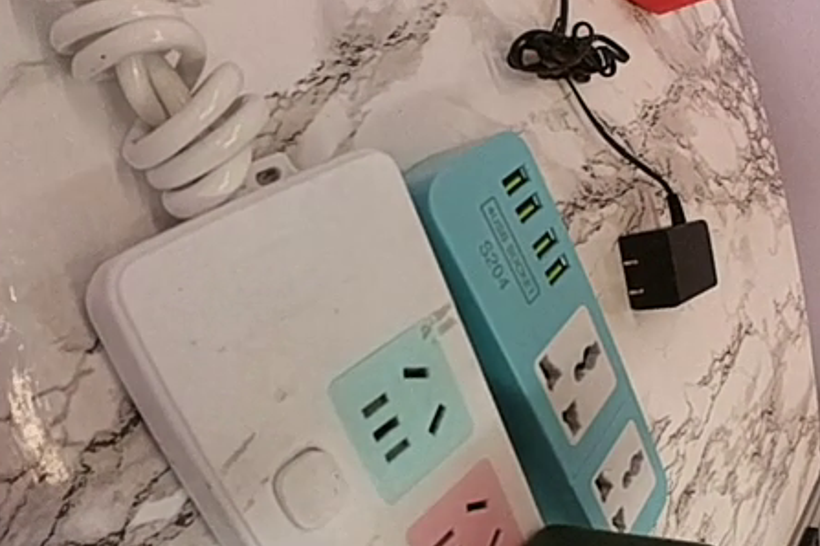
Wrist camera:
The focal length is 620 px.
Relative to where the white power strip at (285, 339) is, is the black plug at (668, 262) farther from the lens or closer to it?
farther
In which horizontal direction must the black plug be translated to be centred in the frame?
left
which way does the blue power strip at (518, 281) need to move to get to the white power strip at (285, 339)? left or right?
left
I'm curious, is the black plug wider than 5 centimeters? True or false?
false
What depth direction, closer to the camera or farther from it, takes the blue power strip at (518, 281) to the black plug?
farther
